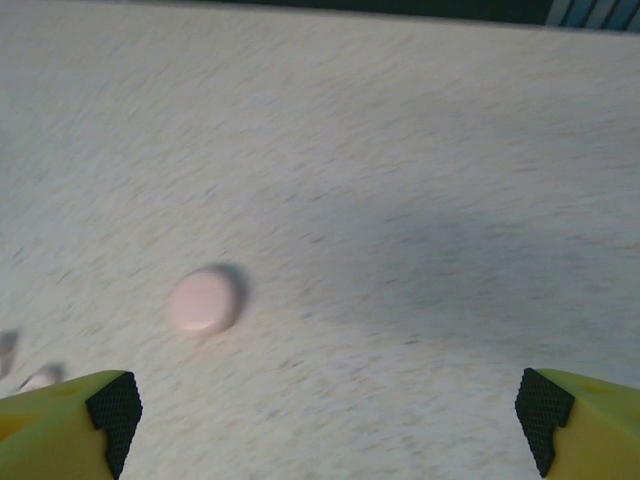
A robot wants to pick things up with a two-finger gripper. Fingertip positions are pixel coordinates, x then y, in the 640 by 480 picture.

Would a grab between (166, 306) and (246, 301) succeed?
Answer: Yes

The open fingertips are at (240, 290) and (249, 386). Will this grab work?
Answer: No

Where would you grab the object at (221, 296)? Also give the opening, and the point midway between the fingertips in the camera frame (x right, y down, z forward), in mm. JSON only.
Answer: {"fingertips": [[168, 342], [241, 267]], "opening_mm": 74, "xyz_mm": [-84, 44, 287]}

